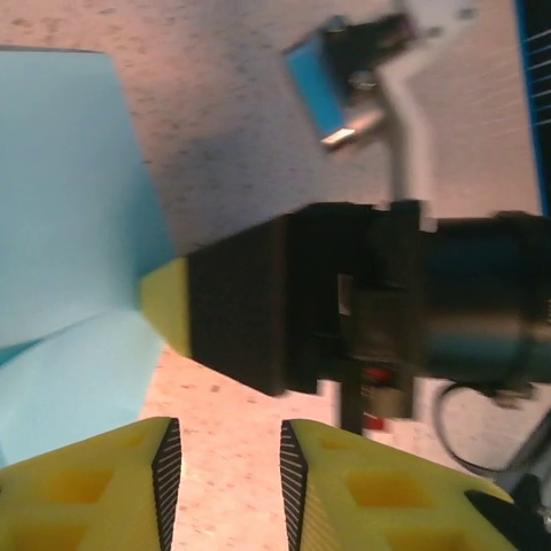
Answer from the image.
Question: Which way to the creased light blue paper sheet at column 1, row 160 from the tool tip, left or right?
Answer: left

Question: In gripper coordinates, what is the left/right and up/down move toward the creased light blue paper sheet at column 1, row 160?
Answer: left 8.0 cm, up 3.8 cm

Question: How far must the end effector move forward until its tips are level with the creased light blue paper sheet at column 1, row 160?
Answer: 8.6 cm

